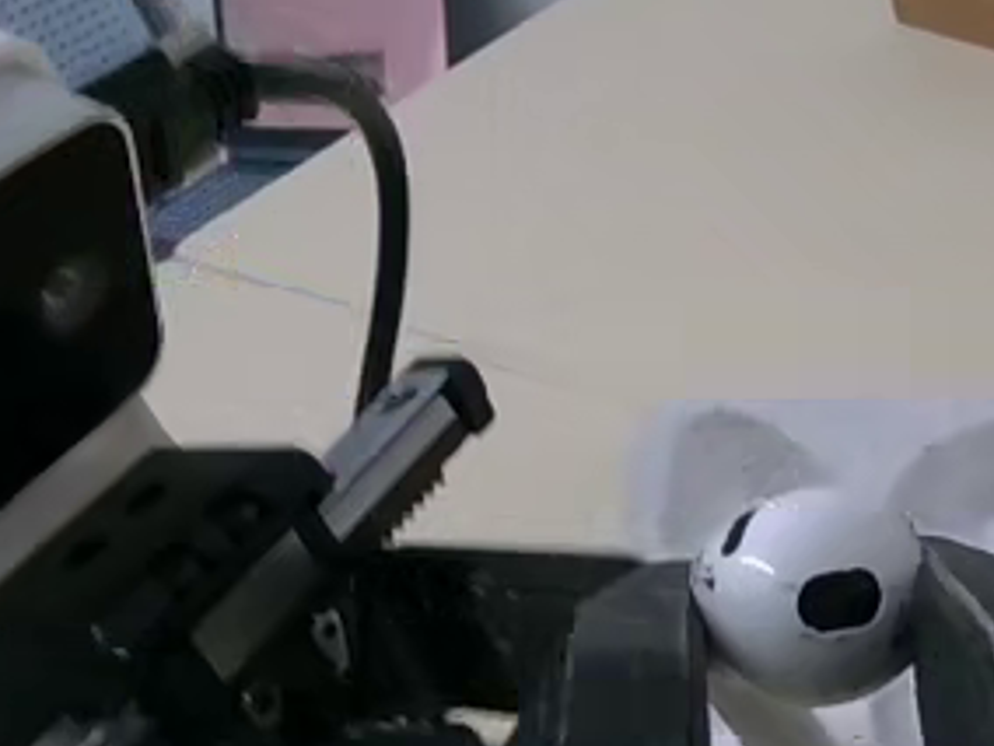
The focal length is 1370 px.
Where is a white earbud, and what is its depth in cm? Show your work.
Position in the image: (806, 579)
Edges: (806, 492), (806, 705)
Size in pixels = 705 - 492 = 213 px
True size ≈ 1.5 cm
Depth = focal length * true size / size in pixels = 1370 * 1.5 / 213 = 9.6 cm
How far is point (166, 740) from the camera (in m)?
0.15
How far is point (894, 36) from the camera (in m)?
0.64
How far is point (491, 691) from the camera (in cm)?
18.3
